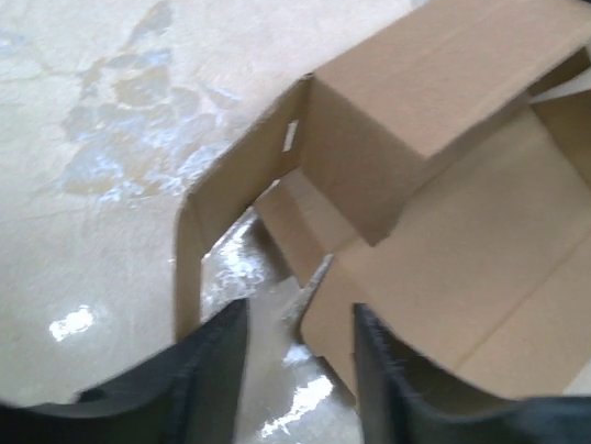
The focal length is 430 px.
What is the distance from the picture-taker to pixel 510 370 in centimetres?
23.1

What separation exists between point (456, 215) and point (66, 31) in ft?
0.76

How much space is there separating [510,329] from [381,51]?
0.601ft

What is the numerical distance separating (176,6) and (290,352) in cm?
19.5

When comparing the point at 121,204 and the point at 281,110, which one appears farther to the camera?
the point at 121,204

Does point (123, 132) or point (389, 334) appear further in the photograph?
point (123, 132)

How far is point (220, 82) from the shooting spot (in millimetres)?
237

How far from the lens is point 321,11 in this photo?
0.26 metres

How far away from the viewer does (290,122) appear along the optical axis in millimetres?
141

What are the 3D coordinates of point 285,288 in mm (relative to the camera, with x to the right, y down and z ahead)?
(-5, 34, 219)

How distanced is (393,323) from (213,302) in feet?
0.31

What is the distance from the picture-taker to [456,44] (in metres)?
0.13

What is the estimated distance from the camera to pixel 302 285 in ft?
0.67

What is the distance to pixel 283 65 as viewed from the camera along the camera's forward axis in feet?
0.81

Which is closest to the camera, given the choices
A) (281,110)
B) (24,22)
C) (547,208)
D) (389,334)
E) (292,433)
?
(389,334)

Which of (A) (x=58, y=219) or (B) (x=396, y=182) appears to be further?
(A) (x=58, y=219)

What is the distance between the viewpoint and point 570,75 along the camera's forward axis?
10.86 inches

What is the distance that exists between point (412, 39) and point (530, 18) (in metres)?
0.04

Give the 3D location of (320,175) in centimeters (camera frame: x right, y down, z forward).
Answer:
(0.9, -1.7, 15.6)

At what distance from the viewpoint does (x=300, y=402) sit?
20.8 centimetres

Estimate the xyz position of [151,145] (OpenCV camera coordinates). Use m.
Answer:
(-0.072, -0.038, 0.222)

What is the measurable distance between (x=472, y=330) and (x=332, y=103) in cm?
16.6

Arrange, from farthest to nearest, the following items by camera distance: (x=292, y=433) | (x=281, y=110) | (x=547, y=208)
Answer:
1. (x=547, y=208)
2. (x=292, y=433)
3. (x=281, y=110)
